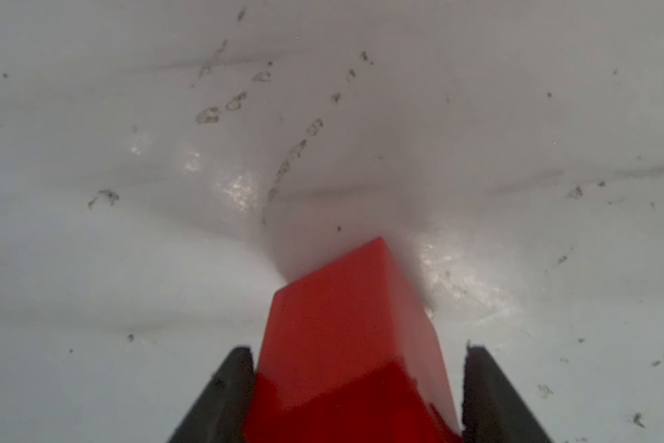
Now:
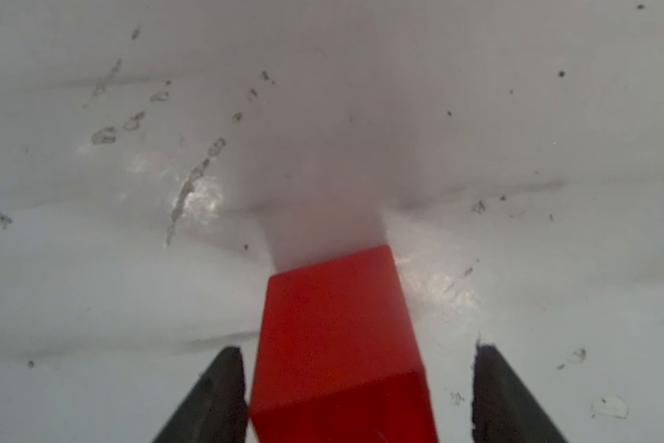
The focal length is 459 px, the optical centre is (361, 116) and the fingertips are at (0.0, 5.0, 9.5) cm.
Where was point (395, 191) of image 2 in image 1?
[490, 175]
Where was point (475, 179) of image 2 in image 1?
[574, 164]
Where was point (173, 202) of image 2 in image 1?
[270, 182]
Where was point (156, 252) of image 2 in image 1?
[251, 231]
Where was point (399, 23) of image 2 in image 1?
[502, 2]
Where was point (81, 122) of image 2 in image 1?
[186, 103]
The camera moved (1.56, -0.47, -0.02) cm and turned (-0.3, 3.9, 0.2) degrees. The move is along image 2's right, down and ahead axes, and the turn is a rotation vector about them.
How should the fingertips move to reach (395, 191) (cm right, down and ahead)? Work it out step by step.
Same point in image 1: (490, 175)
Lens distortion: small
Without the rotation = (490, 175) rotated by (0.3, -3.9, -0.2) degrees = (457, 171)
Parallax in x = 457 - 395 = 62 px
Pixels from centre = 457 - 361 = 96 px
Depth = (focal length * move right - pixels from centre * move ahead) / parallax = (459 * 1.56 - 96 * (-0.02)) / 62 = (716.04 - (-1.92)) / 62 = 717.96 / 62 = 11.6 cm
Right of the camera = (x - centre x) * depth / focal length = (395 - 361) * 11.6 / 459 = 0.9 cm
Down from the camera = (y - centre y) * depth / focal length = (191 - 116) * 11.6 / 459 = 1.9 cm
From the fingertips = (right, down, depth) - fingertips = (0.9, 1.9, 11.6) - (0.0, 5.0, 9.5) = (0.9, -3.1, 2.1) cm
Between the fingers? no
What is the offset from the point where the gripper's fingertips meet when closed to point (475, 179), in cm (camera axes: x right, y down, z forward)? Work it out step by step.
Same point in image 1: (574, 164)
Lens distortion: small
Without the rotation = (574, 164) rotated by (0.3, -3.9, -0.2) degrees = (537, 160)
Parallax in x = 537 - 475 = 62 px
Pixels from centre = 537 - 361 = 176 px
Depth = (focal length * move right - pixels from centre * move ahead) / parallax = (459 * 1.56 - 176 * (-0.02)) / 62 = (716.04 - (-3.52)) / 62 = 719.56 / 62 = 11.6 cm
Right of the camera = (x - centre x) * depth / focal length = (475 - 361) * 11.6 / 459 = 2.9 cm
Down from the camera = (y - centre y) * depth / focal length = (179 - 116) * 11.6 / 459 = 1.6 cm
From the fingertips = (right, down, depth) - fingertips = (2.9, 1.6, 11.6) - (0.0, 5.0, 9.5) = (2.9, -3.4, 2.1) cm
Between the fingers? no
